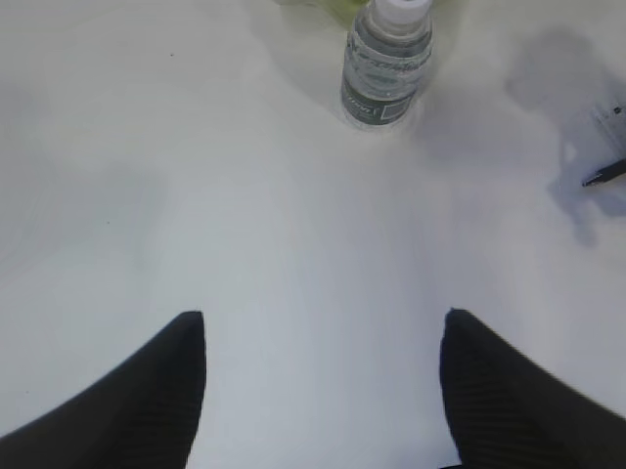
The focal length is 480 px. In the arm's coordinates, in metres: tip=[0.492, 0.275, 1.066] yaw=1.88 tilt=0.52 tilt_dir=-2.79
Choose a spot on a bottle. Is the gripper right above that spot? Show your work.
Bottle: at (389, 38)
Going straight down, the gripper lands at: (324, 307)
Offset right in the picture ≈ 0.038 m
Offset up in the picture ≈ 0.165 m
Picture right, in the arm's axes = (cos(yaw), sin(yaw)) = (cos(1.88), sin(1.88)) = (-0.304, 0.953)
Picture up, in the arm's axes = (-sin(yaw), cos(yaw)) = (-0.953, -0.304)
Move = offset right · picture right + offset up · picture up = 0.038 · (-0.304, 0.953) + 0.165 · (-0.953, -0.304) = (-0.169, -0.014) m
Goal = tip + move = (0.492, 0.275) + (-0.169, -0.014) = (0.323, 0.261) m
Length of the move = √((-0.169)² + (-0.014)²) = 0.170 m
Lined up (within 0.02 m)? 0.170 ≥ 0.02, so no
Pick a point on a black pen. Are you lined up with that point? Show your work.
Black pen: at (609, 173)
Going straight down, the gripper lands at: (324, 307)
Offset right in the picture ≈ 0.242 m
Offset up in the picture ≈ 0.118 m
Picture right, in the arm's axes = (cos(yaw), sin(yaw)) = (cos(1.88), sin(1.88)) = (-0.304, 0.953)
Picture up, in the arm's axes = (-sin(yaw), cos(yaw)) = (-0.953, -0.304)
Move = offset right · picture right + offset up · picture up = 0.242 · (-0.304, 0.953) + 0.118 · (-0.953, -0.304) = (-0.186, 0.195) m
Goal = tip + move = (0.492, 0.275) + (-0.186, 0.195) = (0.306, 0.470) m
Length of the move = √((-0.186)² + 0.195²) = 0.269 m
Lined up (within 0.02 m)? 0.269 ≥ 0.02, so no
